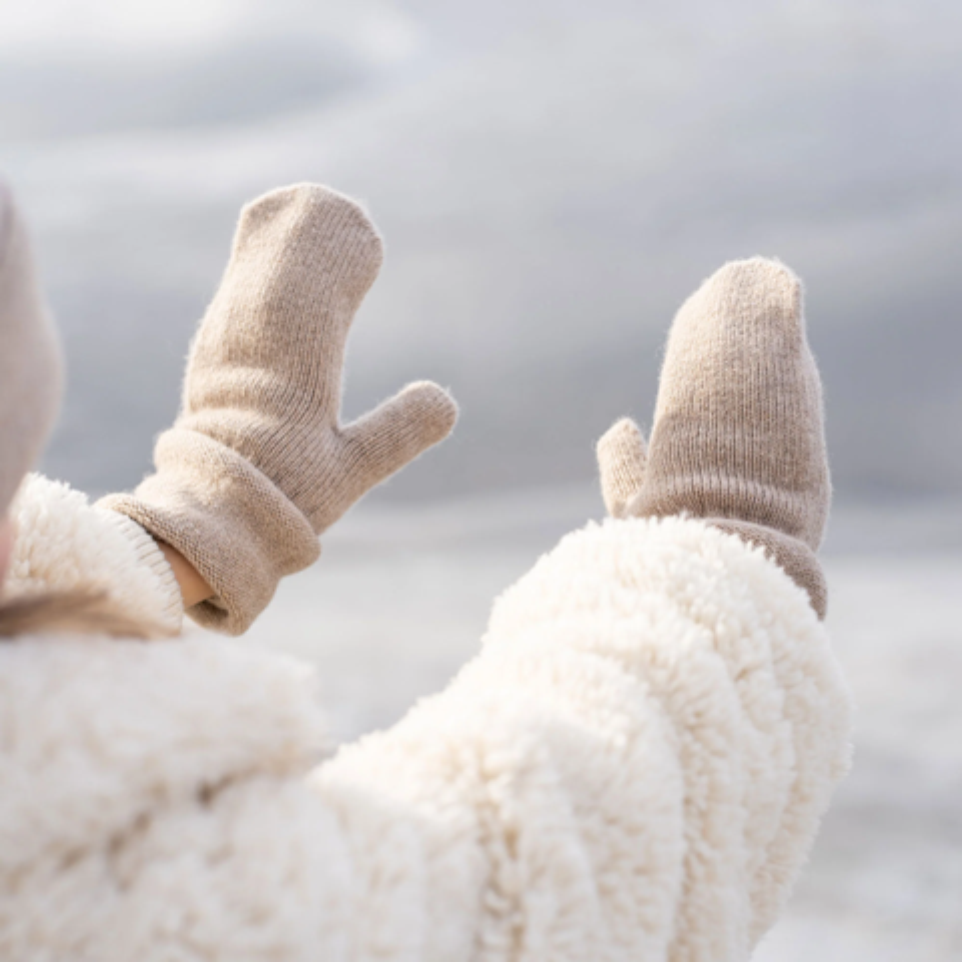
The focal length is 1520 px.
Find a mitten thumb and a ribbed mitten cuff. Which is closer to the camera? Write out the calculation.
Mitten thumb: pixel (393, 437), depth ≈ 78.5 cm
Ribbed mitten cuff: pixel (221, 526), depth ≈ 71.0 cm
Compare the depths: 71.0 < 78.5
Answer: ribbed mitten cuff
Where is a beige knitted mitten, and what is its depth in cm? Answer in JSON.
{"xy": [277, 409], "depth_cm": 77.1}
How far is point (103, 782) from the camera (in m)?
0.418
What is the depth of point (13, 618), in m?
0.429
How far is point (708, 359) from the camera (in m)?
0.761
